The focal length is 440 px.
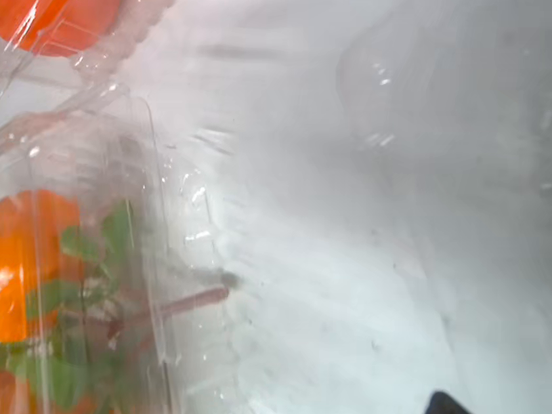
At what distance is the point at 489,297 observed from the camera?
0.15 m

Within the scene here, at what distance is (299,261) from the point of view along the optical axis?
17.7 centimetres

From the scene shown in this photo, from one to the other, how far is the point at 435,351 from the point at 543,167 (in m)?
0.06

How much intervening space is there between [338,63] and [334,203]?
0.166 ft

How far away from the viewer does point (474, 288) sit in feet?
0.50

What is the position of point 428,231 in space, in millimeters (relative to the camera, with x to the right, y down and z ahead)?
(48, 7, 158)

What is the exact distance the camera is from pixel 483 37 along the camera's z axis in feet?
0.51

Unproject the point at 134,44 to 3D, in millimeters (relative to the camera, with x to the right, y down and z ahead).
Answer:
(-78, -84, 228)

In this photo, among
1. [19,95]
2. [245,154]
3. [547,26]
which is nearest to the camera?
[547,26]

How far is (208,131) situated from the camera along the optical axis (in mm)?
201

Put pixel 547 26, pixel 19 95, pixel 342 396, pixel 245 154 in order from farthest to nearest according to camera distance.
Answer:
pixel 19 95
pixel 245 154
pixel 342 396
pixel 547 26

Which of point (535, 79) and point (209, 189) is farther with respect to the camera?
point (209, 189)

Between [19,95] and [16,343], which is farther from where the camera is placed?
[19,95]

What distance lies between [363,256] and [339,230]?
0.039ft

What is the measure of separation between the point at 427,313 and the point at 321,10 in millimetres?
113

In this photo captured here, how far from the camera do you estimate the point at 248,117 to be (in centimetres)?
19.2

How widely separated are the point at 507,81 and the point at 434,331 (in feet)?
0.25

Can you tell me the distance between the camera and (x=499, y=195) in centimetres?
15.0

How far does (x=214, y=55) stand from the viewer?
202 millimetres

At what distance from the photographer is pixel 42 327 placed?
0.530ft

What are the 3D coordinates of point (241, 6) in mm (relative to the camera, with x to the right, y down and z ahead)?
(-17, -87, 197)

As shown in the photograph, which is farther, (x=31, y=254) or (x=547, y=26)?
(x=31, y=254)

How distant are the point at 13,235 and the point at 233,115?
0.346ft
